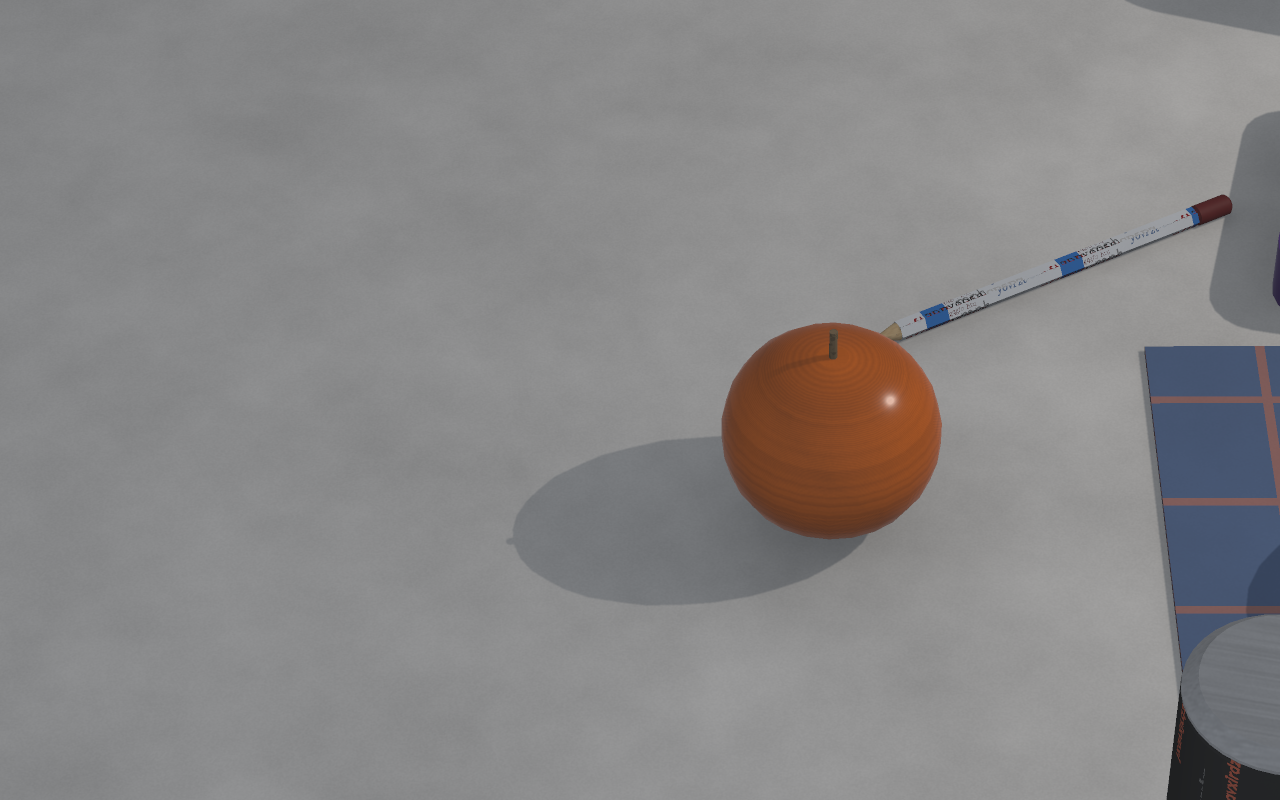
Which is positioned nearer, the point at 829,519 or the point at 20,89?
the point at 829,519

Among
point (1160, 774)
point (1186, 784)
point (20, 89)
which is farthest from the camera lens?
point (20, 89)

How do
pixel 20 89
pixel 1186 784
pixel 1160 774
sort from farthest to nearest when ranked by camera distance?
pixel 20 89 > pixel 1160 774 > pixel 1186 784

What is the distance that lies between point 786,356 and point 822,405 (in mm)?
22

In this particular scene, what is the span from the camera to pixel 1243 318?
1.218 m

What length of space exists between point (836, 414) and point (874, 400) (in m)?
0.013

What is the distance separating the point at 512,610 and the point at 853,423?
0.119 meters

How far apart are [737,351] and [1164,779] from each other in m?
0.219

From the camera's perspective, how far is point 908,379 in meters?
1.120

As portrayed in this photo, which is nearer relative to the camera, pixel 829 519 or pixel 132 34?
pixel 829 519

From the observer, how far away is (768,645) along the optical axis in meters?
1.117

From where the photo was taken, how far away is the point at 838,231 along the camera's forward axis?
125.3 centimetres

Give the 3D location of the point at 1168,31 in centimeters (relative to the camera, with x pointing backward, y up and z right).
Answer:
(-132.8, 13.1, 18.8)

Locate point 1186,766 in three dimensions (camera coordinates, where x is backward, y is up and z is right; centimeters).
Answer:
(-93.2, -9.1, 13.6)

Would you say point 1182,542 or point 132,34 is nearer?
point 1182,542

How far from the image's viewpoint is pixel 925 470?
3.689 ft

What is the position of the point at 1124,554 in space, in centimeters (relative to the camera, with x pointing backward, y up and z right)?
(-114.2, -4.7, 14.8)

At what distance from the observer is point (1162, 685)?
1103 millimetres

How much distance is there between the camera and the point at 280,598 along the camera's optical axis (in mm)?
1135

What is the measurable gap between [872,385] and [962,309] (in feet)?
0.370

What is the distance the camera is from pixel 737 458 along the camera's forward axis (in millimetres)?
1124

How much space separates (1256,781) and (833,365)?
246 millimetres

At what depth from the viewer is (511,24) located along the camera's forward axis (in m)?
1.337
